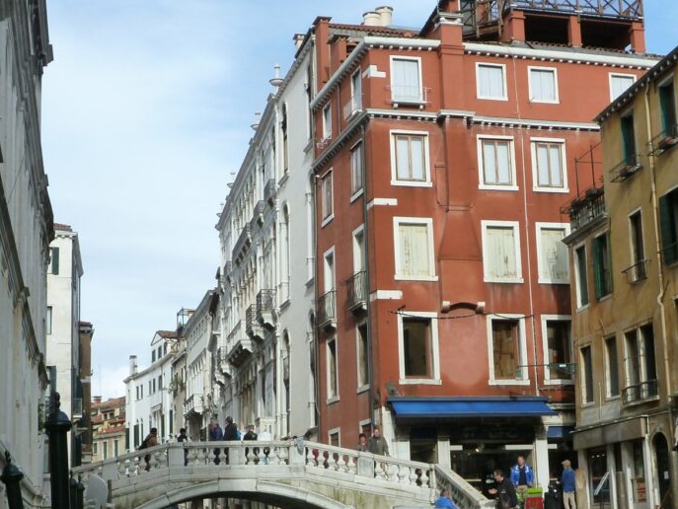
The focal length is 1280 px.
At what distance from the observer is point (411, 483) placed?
25524 mm

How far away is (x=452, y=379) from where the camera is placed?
2904 cm

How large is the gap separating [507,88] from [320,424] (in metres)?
9.92

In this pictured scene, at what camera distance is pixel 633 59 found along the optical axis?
3211 centimetres

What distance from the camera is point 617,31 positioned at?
34201 mm

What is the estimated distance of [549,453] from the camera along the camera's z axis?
96.0 ft

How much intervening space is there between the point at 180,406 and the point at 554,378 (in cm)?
4612

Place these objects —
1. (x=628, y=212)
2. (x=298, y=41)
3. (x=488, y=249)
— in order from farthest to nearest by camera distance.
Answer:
(x=298, y=41), (x=488, y=249), (x=628, y=212)

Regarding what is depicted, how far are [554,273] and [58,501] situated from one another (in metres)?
21.5

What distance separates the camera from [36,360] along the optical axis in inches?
907

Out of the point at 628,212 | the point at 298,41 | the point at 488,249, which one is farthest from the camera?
the point at 298,41

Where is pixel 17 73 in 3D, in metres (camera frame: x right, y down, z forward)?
(-4.46, -2.50, 18.03)

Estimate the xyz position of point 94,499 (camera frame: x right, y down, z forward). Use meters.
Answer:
(-4.73, 4.74, 24.66)

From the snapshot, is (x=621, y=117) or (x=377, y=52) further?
(x=377, y=52)

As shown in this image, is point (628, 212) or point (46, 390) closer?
point (628, 212)

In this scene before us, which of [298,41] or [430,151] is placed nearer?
[430,151]

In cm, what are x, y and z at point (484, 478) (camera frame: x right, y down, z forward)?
(333, 516, 2916)

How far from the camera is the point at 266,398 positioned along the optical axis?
41.0 metres

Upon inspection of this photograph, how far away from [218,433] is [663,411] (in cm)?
1104

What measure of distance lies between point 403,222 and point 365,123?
8.28 ft

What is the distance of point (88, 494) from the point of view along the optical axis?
2506cm

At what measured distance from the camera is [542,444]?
2895 cm

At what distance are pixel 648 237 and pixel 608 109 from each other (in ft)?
9.76
